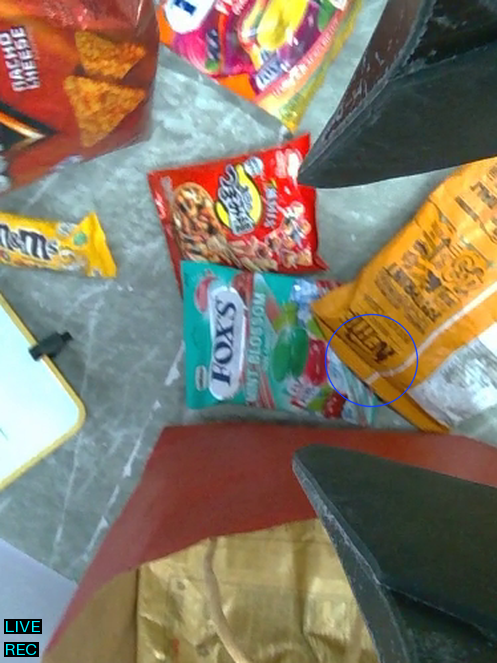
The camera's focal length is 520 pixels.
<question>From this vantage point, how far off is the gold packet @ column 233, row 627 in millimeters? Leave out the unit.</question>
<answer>431</answer>
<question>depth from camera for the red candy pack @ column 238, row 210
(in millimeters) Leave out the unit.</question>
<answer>419</answer>
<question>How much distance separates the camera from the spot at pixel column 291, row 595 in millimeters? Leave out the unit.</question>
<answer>431</answer>
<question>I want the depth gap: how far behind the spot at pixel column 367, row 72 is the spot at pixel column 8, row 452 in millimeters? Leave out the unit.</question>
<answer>390</answer>
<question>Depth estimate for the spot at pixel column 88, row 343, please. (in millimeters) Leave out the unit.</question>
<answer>515</answer>
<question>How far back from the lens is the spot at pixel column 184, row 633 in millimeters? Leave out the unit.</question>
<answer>430</answer>
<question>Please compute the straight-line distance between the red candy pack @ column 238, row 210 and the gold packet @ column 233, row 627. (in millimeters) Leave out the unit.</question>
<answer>337</answer>
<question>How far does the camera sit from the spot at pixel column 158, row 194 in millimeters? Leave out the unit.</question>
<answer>445</answer>
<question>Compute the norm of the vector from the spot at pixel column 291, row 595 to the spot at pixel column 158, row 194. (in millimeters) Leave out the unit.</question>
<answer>351</answer>
